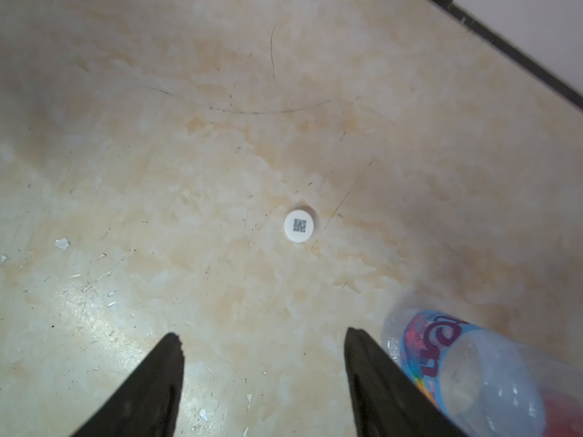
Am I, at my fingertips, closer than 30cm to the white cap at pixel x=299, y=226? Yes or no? yes
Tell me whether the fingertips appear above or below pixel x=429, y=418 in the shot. above
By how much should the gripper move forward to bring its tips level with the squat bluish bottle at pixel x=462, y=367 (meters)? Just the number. 0.036
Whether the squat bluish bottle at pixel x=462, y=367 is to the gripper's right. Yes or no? yes
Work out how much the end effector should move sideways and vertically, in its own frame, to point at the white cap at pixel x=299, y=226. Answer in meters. right 0.031, down 0.042
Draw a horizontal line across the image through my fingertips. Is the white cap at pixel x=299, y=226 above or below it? above
